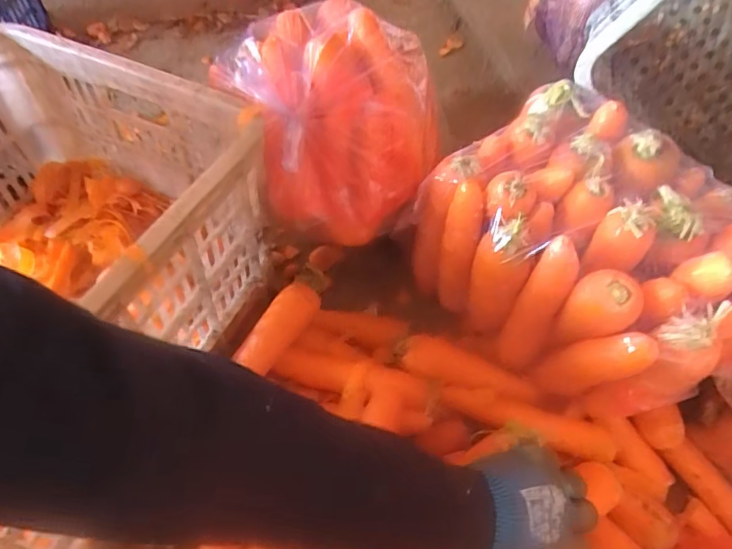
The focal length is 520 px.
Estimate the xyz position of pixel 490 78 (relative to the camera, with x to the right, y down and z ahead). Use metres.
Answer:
(0.259, -0.409, 1.098)

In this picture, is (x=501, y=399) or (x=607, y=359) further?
(x=501, y=399)

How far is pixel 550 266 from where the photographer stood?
1.554 feet

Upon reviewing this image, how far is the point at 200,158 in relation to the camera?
0.59 m

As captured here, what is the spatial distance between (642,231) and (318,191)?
1.001 feet

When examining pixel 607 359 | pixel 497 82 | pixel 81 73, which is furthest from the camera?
pixel 497 82

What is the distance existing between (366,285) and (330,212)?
192mm

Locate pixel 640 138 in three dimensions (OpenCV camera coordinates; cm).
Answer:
(27.0, -13.4, 52.4)

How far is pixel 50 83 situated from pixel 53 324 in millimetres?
560

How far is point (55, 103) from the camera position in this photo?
2.124 ft

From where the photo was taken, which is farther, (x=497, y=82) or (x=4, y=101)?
(x=497, y=82)

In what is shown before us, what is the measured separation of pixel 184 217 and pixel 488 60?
2.899ft

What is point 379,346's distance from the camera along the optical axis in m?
0.66

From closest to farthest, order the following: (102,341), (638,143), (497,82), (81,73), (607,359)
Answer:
1. (102,341)
2. (607,359)
3. (638,143)
4. (81,73)
5. (497,82)

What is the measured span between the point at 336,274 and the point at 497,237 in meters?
0.30

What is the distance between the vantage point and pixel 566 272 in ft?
1.54

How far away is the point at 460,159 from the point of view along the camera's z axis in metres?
0.52

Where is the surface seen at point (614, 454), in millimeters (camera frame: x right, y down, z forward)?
(262, 190, 559)

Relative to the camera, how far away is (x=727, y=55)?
2.593 feet

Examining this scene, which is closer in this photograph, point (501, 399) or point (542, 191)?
point (542, 191)

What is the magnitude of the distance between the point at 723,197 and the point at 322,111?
40.7cm

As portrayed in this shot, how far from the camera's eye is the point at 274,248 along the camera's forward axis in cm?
76.8

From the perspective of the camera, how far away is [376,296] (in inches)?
28.82
